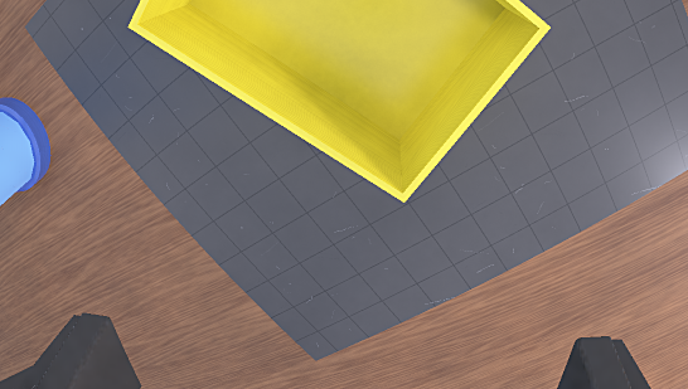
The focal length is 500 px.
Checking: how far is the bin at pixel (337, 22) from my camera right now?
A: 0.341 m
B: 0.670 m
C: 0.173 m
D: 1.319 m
A
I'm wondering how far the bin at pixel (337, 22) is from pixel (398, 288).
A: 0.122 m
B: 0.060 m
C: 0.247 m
C
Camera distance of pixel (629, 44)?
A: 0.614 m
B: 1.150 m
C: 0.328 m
C
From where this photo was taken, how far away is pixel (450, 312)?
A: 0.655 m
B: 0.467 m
B
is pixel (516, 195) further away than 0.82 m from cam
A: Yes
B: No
B
